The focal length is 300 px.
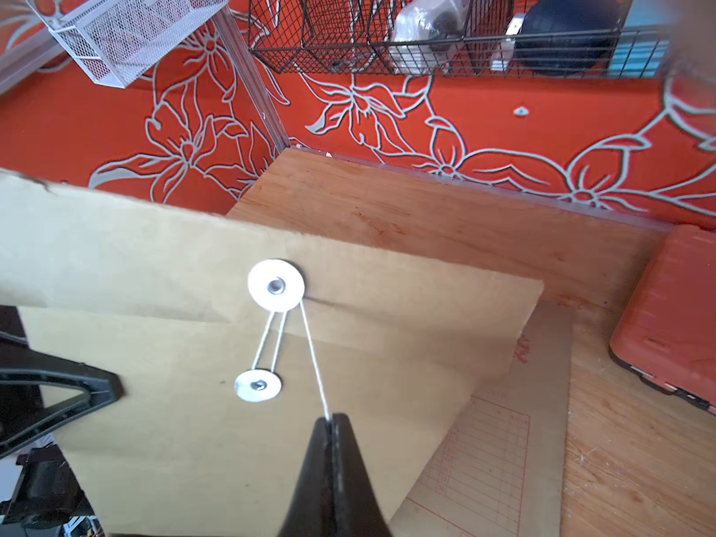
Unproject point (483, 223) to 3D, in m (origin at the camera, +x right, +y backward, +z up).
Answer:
(0.220, -0.553, 0.076)

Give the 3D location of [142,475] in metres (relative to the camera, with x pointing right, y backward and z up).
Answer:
(-0.150, -0.199, -0.134)

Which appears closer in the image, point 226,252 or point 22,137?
point 226,252

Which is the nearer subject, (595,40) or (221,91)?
(595,40)

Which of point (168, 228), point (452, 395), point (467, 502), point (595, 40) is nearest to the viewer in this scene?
point (168, 228)

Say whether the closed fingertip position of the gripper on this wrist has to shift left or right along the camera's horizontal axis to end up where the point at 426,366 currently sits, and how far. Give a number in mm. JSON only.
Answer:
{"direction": "right", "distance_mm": 40}

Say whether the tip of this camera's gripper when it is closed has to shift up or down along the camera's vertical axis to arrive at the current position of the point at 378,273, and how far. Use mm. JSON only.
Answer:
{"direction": "up", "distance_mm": 47}

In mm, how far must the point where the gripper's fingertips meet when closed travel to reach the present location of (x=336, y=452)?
18

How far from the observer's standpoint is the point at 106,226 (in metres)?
0.113

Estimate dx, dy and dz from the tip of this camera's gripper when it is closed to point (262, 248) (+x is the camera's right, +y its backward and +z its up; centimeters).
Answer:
(-3.1, -2.4, 5.6)

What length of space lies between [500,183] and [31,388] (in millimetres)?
673

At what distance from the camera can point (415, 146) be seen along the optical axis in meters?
0.644

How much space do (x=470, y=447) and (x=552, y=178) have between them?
1.399 ft

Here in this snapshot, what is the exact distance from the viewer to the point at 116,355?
0.145m

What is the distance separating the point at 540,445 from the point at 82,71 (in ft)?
2.912

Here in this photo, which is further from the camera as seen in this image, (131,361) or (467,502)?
(467,502)

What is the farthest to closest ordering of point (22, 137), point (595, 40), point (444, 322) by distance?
point (22, 137) > point (595, 40) > point (444, 322)

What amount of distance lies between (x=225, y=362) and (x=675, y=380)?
448 millimetres

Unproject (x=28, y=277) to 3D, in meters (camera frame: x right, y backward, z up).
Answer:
(-0.144, -0.119, -0.004)

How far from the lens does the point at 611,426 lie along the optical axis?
1.215 ft

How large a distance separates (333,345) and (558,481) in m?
0.361

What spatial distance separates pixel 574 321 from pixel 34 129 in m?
0.895

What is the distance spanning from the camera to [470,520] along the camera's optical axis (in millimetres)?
353

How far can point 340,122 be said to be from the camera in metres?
0.714

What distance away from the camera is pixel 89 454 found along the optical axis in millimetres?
184

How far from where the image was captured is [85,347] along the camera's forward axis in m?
0.141

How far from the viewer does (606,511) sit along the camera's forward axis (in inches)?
13.28
